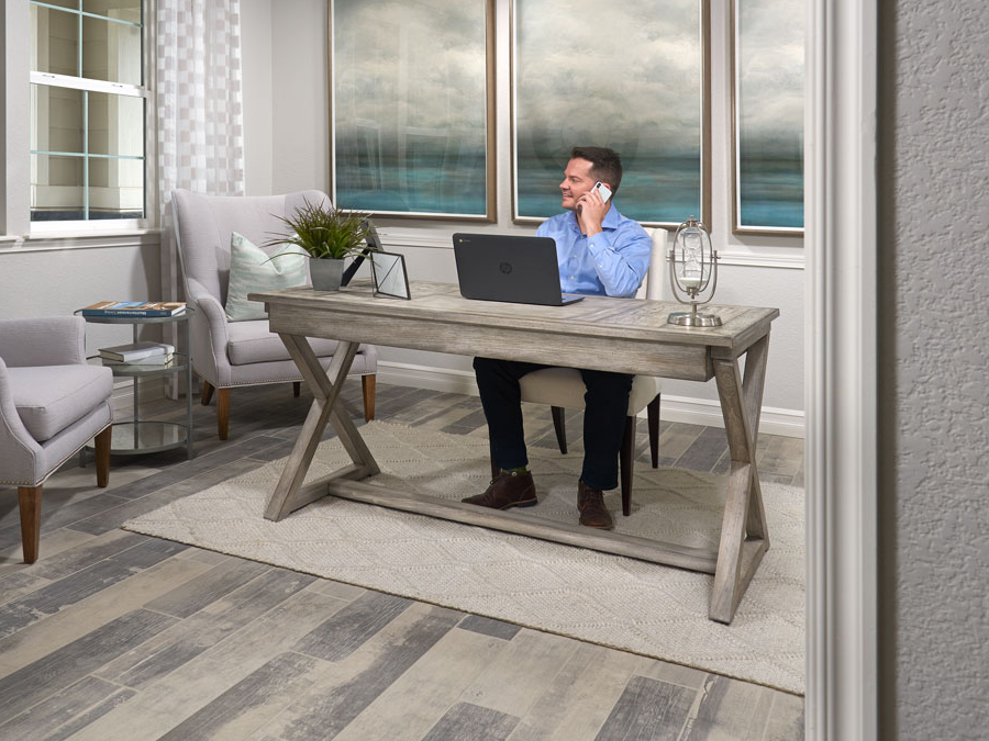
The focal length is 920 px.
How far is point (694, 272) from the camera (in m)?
2.373
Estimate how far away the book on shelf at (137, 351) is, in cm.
360.4
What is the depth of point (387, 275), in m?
2.863
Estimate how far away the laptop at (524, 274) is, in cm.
271.5
